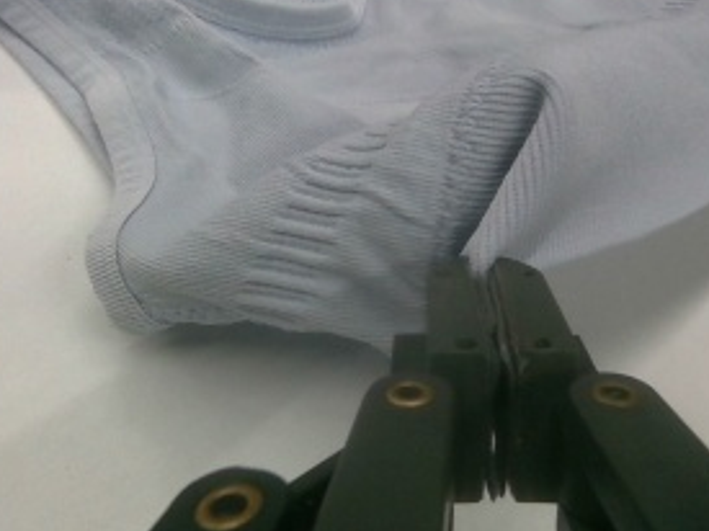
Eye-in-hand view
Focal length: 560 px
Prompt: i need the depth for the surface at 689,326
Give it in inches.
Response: 8.0 inches or so.

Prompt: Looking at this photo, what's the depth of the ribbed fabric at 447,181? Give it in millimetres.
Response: It's 120 millimetres away.

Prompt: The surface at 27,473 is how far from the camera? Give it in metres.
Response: I'd estimate 0.141 metres.

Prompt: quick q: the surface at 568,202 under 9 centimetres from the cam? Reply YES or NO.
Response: NO

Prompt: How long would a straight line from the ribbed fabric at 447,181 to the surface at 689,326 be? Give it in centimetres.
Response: 14.4 centimetres

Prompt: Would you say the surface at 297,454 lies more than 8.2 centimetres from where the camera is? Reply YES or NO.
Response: YES

